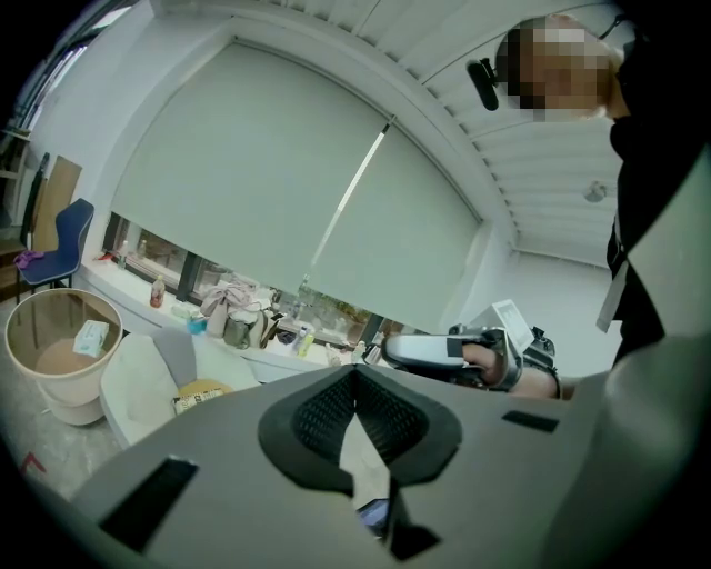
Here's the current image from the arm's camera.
Question: How far away from the viewer does the windowsill at column 279, row 347 sit? Answer in a sentence.
Answer: The range from the camera to the windowsill at column 279, row 347 is 1.12 meters.

Question: How much is the distance from the windowsill at column 279, row 347 to the spot at pixel column 357, row 130? Answer in a sentence.
Answer: Going straight from the windowsill at column 279, row 347 to the spot at pixel column 357, row 130 covers 1.80 meters.

Question: Which one is farther, camera-wise: the spot at pixel column 502, row 296 or the spot at pixel column 461, row 216? Answer in a sentence.
Answer: From the camera's viewpoint, the farther of the spot at pixel column 502, row 296 and the spot at pixel column 461, row 216 is the spot at pixel column 502, row 296.

